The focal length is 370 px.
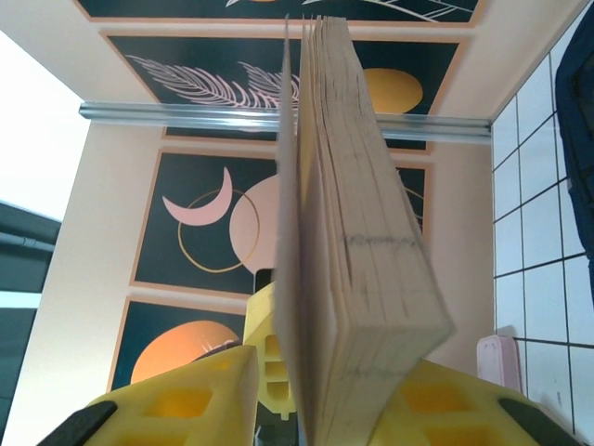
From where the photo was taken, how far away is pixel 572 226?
433 mm

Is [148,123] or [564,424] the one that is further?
[148,123]

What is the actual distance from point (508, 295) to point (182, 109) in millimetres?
782

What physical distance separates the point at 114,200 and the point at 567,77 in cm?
88.0

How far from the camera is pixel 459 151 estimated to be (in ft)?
2.588

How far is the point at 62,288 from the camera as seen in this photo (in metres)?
0.837

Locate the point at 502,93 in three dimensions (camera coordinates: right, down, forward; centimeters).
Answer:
(37.7, -24.4, 66.5)

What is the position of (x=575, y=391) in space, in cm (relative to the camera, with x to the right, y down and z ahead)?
(31.0, 18.3, 40.3)

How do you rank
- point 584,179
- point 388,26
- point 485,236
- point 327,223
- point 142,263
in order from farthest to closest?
1. point 142,263
2. point 485,236
3. point 388,26
4. point 584,179
5. point 327,223

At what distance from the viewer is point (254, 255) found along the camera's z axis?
2.567 feet

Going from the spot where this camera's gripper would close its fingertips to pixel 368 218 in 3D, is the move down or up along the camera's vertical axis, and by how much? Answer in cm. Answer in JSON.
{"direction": "up", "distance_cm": 3.6}

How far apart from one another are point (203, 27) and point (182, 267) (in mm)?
473

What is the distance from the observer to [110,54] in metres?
0.708

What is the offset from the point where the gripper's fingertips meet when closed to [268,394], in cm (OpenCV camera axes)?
(-1.5, 4.4, 7.9)

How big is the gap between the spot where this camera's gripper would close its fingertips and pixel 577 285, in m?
0.452

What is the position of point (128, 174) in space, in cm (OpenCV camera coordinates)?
(-40.9, -12.8, 88.7)

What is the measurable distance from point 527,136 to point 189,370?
25.21 inches

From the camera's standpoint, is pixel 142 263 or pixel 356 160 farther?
pixel 142 263

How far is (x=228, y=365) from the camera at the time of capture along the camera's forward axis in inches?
3.05

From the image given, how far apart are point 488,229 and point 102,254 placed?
827 mm

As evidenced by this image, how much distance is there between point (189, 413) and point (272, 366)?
0.103 m

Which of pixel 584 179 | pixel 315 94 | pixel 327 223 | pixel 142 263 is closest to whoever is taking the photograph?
pixel 327 223

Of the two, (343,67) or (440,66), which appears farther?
(440,66)

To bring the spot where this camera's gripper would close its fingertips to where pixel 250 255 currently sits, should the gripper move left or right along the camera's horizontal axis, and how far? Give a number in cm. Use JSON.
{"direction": "left", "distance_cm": 10.1}

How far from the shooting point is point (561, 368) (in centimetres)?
42.9

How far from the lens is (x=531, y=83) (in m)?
0.562

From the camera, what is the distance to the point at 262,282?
26.7 centimetres
